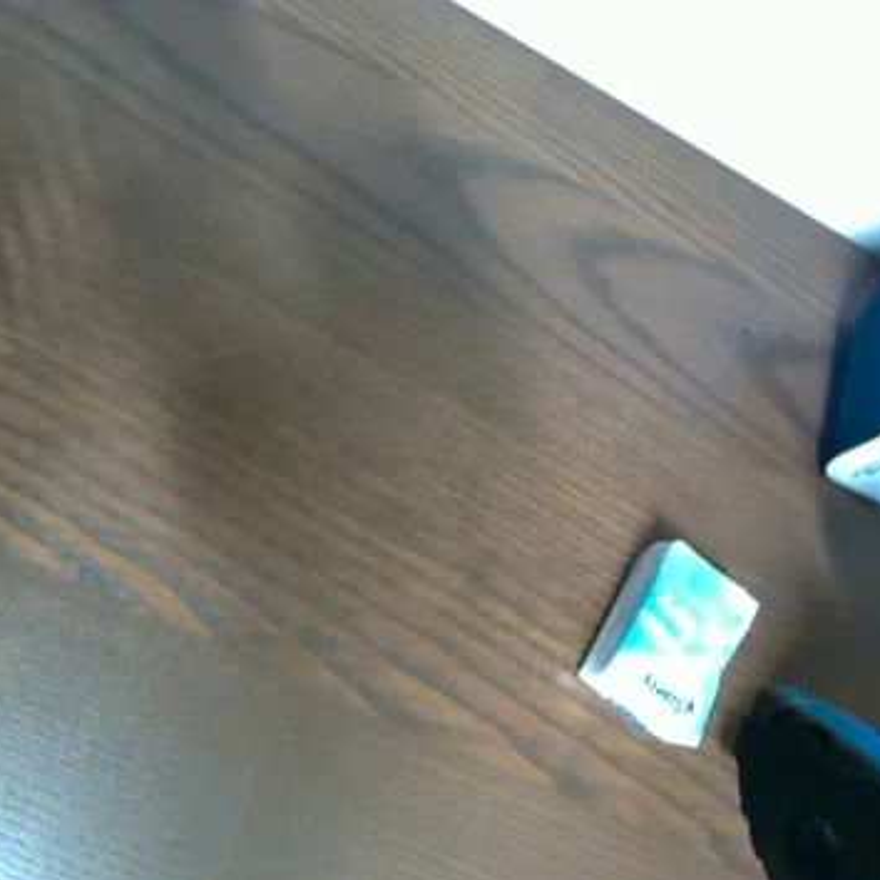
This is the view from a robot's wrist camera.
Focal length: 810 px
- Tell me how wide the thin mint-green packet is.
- About 5.2 centimetres
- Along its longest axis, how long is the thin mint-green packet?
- About 7.6 centimetres
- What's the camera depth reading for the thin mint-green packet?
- About 35.0 centimetres
